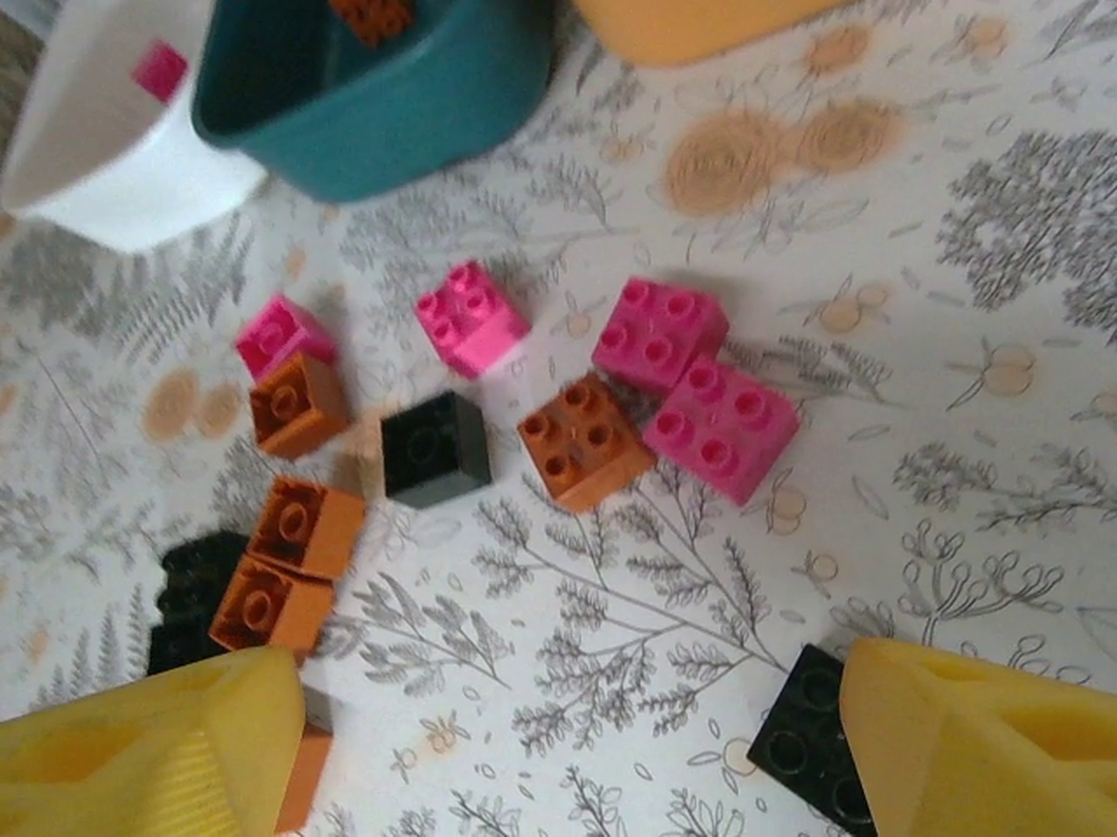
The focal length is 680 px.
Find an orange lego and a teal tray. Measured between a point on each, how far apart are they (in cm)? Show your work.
Orange lego: pixel (587, 452), depth ≈ 20.9 cm
Teal tray: pixel (351, 121), depth ≈ 26.8 cm
Offset in the image plane ≈ 15.7 cm
Depth offset = 26.8 − 20.9 = 5.9 cm
Straight-line distance = √(offset in the image plane² + depth offset²) = √(15.7² + 5.9²) = 16.8 cm
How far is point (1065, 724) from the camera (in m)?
0.070
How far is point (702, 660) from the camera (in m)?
0.192
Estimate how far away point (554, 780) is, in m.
0.198
